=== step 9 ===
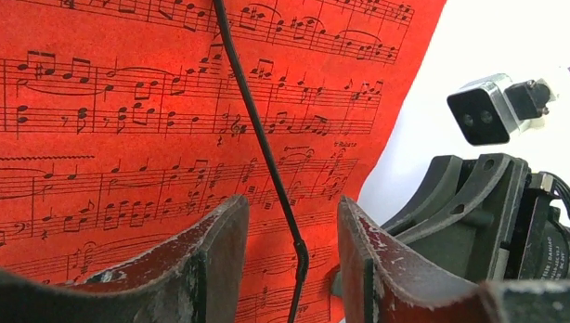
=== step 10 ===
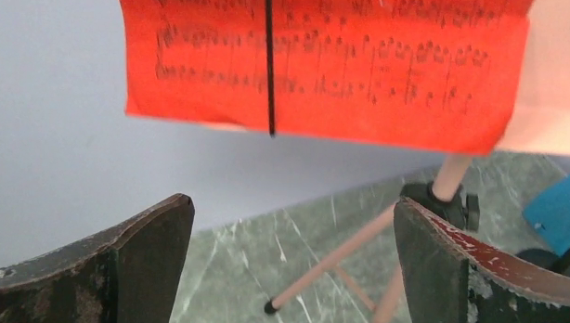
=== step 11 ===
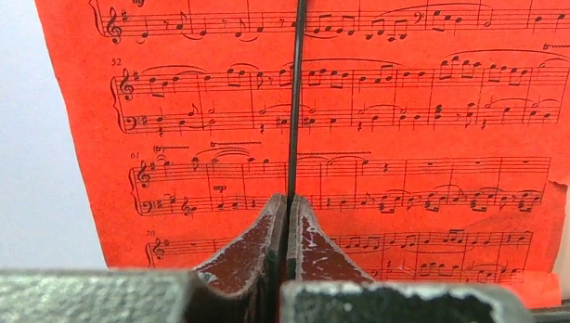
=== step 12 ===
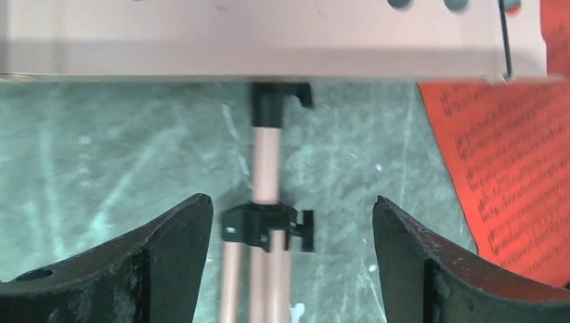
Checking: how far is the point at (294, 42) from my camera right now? 25.6 cm
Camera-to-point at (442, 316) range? 7.3 cm
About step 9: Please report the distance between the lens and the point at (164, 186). 14.9 cm
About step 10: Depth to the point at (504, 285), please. 6.8 cm
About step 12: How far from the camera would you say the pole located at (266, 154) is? 29.6 cm
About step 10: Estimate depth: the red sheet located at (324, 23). 20.4 cm
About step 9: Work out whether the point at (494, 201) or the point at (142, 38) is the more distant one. The point at (494, 201)
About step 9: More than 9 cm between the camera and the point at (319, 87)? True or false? True
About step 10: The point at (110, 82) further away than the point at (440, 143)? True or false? True
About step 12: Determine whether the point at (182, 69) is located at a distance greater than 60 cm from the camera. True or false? False
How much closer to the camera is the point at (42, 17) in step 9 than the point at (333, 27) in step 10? 9.9 cm
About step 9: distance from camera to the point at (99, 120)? 12.4 cm
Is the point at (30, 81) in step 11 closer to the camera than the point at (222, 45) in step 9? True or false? False
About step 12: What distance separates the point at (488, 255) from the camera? 41.5 cm
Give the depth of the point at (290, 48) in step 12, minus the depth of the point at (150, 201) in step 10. -34.6 cm
